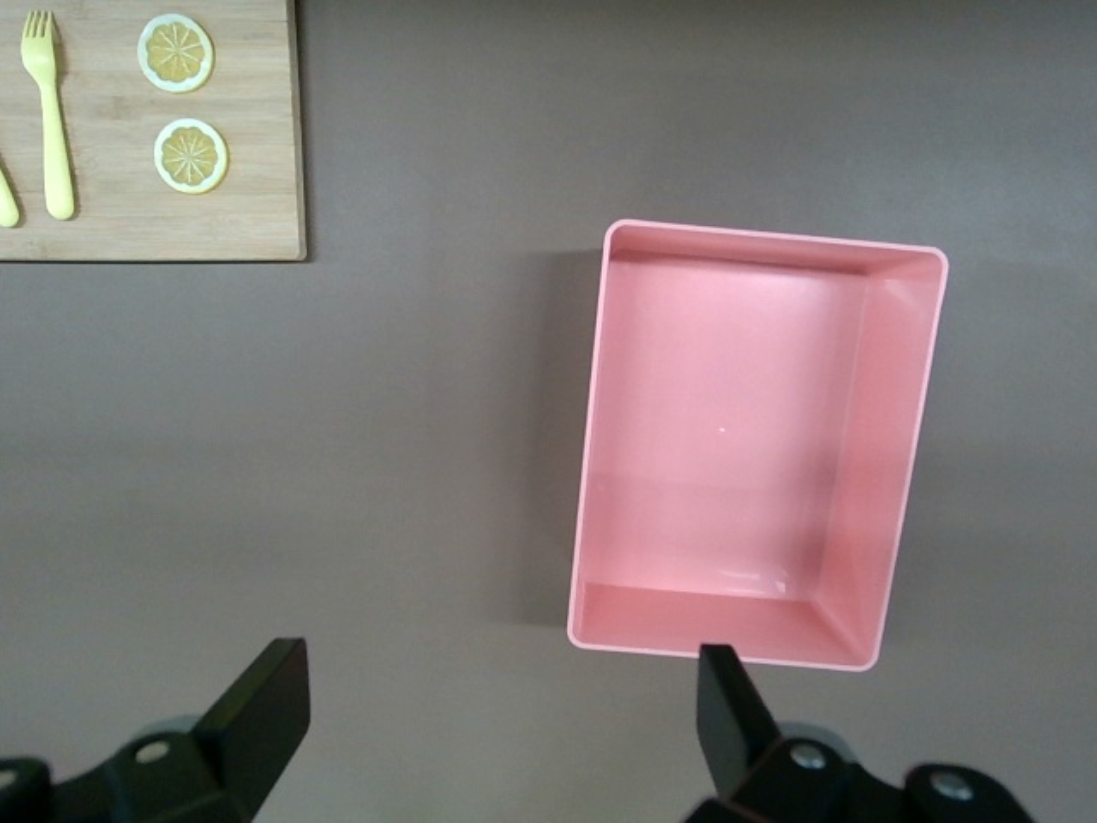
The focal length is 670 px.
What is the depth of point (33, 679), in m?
0.631
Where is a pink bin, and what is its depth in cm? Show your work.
Location: (760, 376)
Endpoints: (586, 431), (912, 462)
Size in the image = √((912 − 586)² + (462 − 431)²) = 327 px
Actual size ≈ 25.7 cm
Depth = focal length × actual size / size in the image = 670 × 25.7 / 327 = 52.7 cm
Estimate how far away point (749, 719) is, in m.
0.116
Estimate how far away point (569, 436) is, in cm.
58.8
